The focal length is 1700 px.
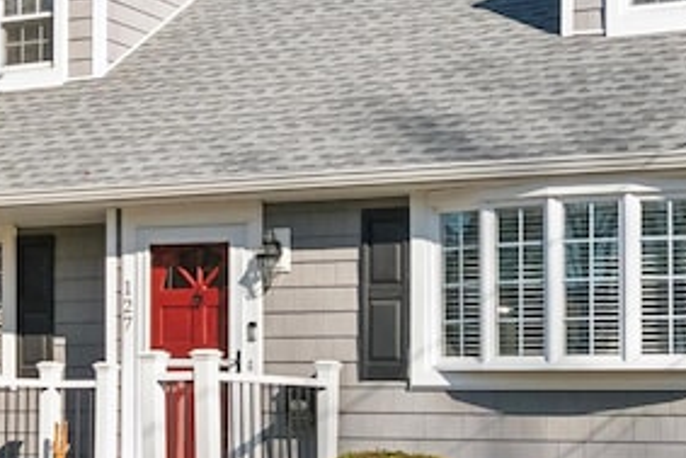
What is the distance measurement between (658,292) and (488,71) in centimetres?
250

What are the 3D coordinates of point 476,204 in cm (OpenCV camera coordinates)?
(89, -16, 1139)

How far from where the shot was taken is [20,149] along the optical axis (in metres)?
13.4

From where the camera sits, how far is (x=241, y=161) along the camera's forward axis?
12.1 m

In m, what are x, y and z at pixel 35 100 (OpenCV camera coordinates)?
(-2.56, -1.07, 14.27)

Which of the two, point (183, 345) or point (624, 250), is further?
point (183, 345)

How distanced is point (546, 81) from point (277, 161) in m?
1.98

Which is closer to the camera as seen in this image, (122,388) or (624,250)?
(624,250)

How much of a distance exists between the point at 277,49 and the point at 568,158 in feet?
12.4

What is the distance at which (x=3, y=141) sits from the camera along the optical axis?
44.7ft

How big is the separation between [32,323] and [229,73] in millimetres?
2520

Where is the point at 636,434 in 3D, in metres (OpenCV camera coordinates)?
(1.89, 1.33, 10.93)

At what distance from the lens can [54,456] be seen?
12648 mm

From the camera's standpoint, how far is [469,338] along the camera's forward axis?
37.6ft

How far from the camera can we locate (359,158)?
11.6 metres

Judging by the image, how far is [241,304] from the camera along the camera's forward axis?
486 inches

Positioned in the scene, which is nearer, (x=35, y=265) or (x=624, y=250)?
(x=624, y=250)

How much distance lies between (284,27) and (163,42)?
114 cm

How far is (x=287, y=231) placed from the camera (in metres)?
12.2

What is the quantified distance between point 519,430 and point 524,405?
0.17 m

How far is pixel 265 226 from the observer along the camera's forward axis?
12.3m
